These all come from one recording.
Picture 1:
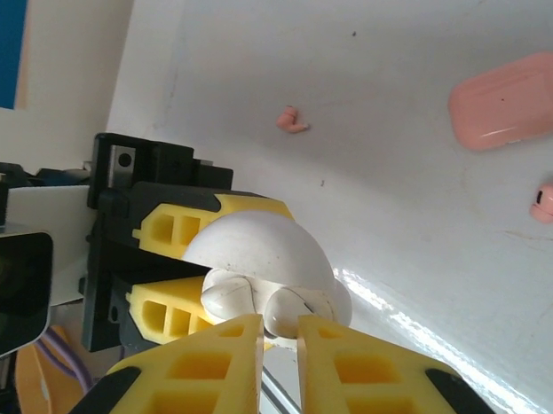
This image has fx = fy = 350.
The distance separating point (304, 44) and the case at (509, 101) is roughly 19 centimetres.
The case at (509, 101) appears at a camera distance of 19 centimetres.
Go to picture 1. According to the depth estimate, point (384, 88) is 26 centimetres from the camera.
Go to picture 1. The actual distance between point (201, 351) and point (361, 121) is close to 24 centimetres.
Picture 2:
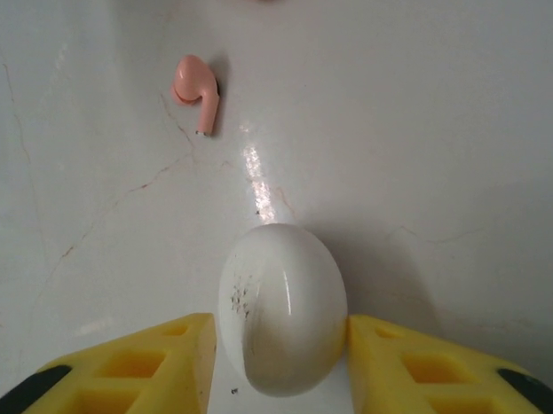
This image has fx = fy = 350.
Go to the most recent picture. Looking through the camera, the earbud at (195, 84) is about 14 centimetres away.
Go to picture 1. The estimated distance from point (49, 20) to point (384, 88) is 58 centimetres.
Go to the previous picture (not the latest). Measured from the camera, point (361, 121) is 27 centimetres away.
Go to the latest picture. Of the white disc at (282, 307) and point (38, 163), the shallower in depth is the white disc at (282, 307).
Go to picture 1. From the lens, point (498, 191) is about 21 centimetres away.
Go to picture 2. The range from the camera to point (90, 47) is 20 centimetres.
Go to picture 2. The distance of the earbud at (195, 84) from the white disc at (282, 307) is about 9 centimetres.
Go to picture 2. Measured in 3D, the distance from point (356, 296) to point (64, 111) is 21 centimetres.
